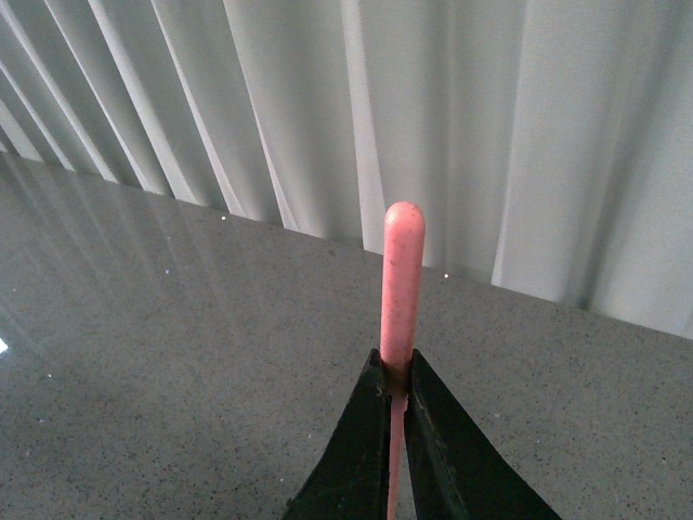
| pixel [51, 129] depth from viewpoint (cm) | 100.0 |
| range to pixel [225, 287] (cm) | 62.3 |
| pixel [655, 401] to pixel [314, 360] straight line (cm) | 34.0 |
